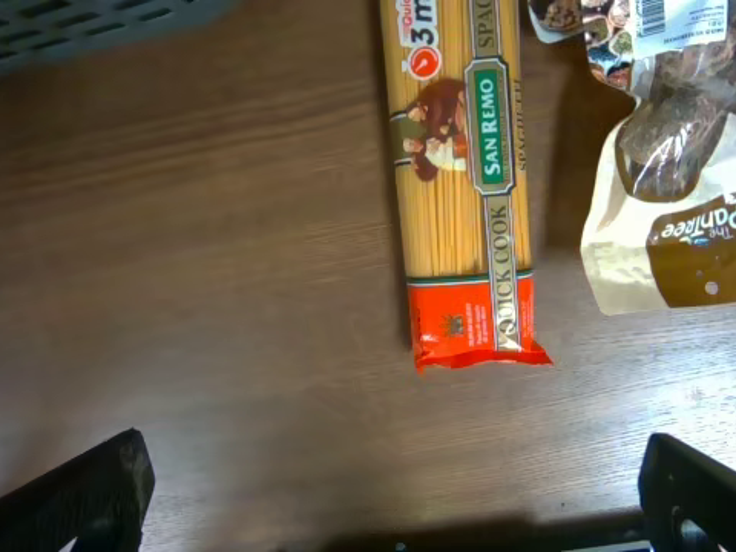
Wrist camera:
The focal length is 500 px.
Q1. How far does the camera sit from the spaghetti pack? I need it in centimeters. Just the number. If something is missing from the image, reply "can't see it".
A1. 30.1

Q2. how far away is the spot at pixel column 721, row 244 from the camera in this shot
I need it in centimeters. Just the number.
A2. 29.1

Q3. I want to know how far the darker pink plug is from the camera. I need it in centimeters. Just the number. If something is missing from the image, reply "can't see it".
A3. can't see it

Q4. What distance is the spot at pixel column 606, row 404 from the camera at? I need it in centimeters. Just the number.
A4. 33.9

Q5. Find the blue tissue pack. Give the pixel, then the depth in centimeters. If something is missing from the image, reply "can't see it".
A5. can't see it

